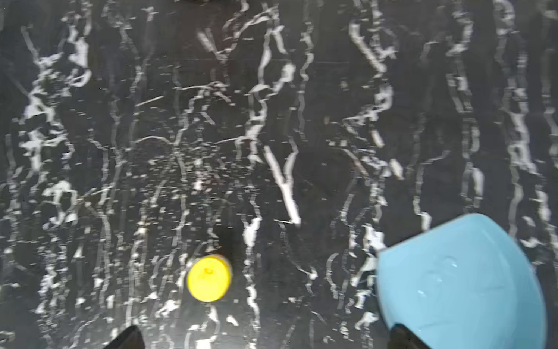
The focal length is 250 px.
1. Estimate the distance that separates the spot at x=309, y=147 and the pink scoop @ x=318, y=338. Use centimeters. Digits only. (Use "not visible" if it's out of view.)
not visible
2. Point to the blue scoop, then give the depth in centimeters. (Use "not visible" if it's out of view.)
x=462, y=286, 24.0 centimeters
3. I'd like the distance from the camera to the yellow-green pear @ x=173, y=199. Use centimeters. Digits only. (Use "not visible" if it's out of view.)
not visible
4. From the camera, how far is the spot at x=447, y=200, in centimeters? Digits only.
26.9
